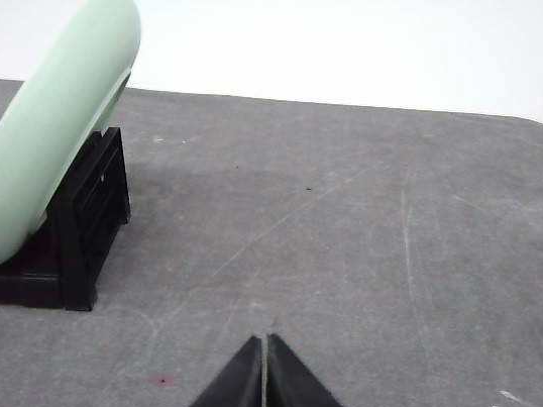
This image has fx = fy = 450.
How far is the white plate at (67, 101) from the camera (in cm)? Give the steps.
Actual size ≈ 3.7 cm
Opposite edges: (5, 113), (74, 156)
Size in the image = sqrt((74 - 5)^2 + (156 - 113)^2) = 81 px
Distance = focal length * actual size / size in the image = 450 * 3.7 / 81 = 20.6 cm
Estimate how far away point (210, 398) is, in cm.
8.7
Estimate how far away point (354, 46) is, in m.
0.638
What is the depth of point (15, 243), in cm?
24.1
